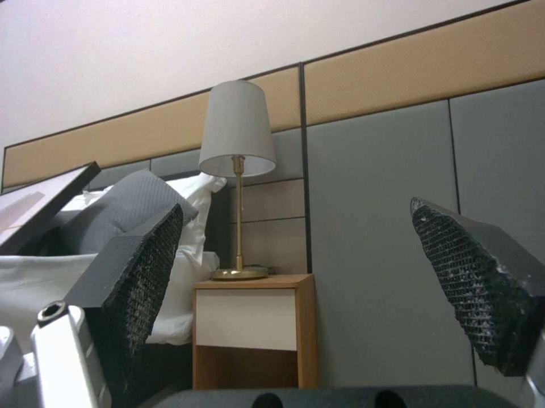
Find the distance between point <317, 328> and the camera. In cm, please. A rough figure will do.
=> approx. 110 cm
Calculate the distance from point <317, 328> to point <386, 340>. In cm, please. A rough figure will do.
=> approx. 26 cm
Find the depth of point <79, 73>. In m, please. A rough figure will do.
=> approx. 1.73 m
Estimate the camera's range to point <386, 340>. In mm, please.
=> approx. 1016 mm
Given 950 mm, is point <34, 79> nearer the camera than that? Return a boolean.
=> false
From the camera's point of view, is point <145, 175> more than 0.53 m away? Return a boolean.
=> true
